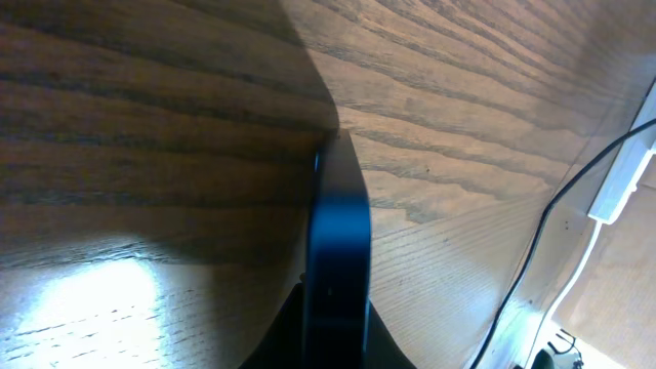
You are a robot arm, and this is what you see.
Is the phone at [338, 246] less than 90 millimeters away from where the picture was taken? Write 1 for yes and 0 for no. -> 1
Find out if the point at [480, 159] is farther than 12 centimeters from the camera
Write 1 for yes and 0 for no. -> 1
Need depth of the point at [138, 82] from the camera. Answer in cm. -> 6.8
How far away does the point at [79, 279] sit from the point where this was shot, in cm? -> 7.5
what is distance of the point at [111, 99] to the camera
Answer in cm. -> 6.6
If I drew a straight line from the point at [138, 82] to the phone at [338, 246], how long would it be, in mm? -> 52
